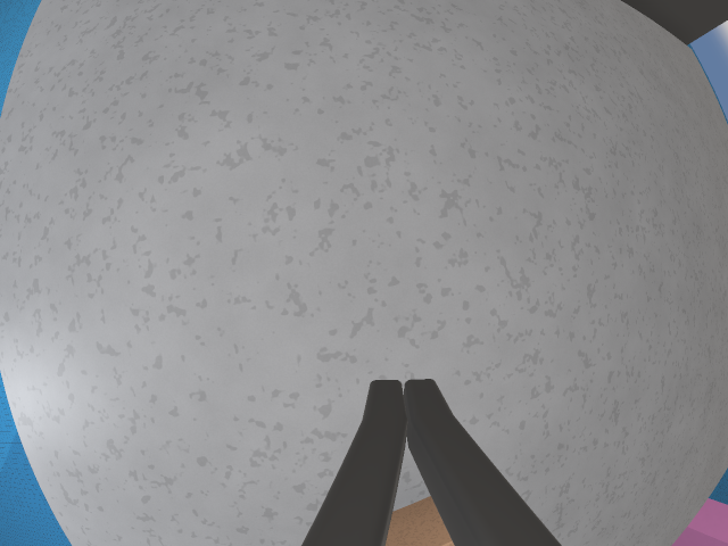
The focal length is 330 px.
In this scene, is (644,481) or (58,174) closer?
(58,174)

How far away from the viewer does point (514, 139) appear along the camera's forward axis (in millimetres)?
182

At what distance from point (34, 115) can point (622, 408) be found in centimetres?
46.3

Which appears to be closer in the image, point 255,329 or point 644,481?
point 255,329

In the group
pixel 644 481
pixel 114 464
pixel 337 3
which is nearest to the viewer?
pixel 114 464

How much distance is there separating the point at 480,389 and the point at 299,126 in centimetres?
16.6

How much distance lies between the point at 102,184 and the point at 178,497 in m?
0.17

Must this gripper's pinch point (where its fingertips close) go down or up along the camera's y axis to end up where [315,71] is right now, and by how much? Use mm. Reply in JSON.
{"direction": "up", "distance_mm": 148}

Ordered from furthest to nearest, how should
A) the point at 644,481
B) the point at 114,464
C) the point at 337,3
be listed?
the point at 644,481, the point at 337,3, the point at 114,464

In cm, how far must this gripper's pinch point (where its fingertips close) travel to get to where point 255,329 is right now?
8.0

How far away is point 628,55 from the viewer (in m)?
0.24

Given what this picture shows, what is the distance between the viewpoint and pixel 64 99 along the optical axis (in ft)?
0.42

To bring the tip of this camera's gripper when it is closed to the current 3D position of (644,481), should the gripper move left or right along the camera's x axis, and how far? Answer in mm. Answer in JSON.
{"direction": "right", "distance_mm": 257}

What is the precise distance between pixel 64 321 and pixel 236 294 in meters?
0.10

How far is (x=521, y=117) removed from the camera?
18.6 centimetres

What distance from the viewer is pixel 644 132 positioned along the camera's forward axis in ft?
0.74

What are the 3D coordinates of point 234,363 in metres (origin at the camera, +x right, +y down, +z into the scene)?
(-0.058, 0.041, 0.140)

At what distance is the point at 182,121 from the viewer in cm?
14.3

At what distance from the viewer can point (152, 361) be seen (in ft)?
0.43

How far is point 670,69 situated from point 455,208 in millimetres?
499

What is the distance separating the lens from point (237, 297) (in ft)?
0.47

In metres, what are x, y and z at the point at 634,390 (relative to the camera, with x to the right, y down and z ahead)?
(0.213, 0.093, 0.191)

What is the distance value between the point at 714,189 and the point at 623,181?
0.934 feet

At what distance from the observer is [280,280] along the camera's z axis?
14.7 centimetres

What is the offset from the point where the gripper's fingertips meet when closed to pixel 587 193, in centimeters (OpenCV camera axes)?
(14.5, -9.1, 10.1)

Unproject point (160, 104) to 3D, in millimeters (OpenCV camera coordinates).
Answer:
(-110, -91, 141)
